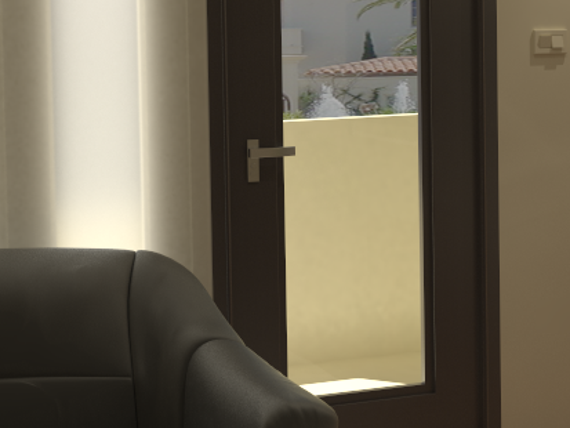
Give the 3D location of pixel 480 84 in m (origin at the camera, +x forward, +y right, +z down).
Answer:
(4.04, 0.64, -0.42)

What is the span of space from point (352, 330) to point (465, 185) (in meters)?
0.60

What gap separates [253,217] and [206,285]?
0.85 feet

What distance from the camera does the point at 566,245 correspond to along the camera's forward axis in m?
4.24

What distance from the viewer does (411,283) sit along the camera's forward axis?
13.4ft

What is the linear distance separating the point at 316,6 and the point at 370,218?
710 millimetres

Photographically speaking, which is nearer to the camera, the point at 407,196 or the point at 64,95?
the point at 64,95

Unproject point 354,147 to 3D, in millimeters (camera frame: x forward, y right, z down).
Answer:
(3951, 220, -216)

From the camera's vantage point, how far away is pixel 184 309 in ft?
10.9

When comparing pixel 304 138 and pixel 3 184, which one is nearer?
pixel 3 184

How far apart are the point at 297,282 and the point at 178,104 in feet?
2.35

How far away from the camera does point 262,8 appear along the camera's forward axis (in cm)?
374

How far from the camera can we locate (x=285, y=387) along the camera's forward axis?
2.89 m

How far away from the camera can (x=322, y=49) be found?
3865mm

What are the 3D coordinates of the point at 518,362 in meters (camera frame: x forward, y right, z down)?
(4.22, 0.77, 0.49)

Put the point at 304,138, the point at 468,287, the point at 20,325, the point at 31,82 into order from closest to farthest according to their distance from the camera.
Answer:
the point at 20,325 → the point at 31,82 → the point at 304,138 → the point at 468,287

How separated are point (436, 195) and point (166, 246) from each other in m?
0.95

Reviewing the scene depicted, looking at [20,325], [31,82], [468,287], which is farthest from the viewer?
[468,287]

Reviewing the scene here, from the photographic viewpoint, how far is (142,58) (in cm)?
356

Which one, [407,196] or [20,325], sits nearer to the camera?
[20,325]

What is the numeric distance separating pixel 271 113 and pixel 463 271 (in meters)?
0.86

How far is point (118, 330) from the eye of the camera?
3.22 meters

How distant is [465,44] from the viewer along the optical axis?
4028mm
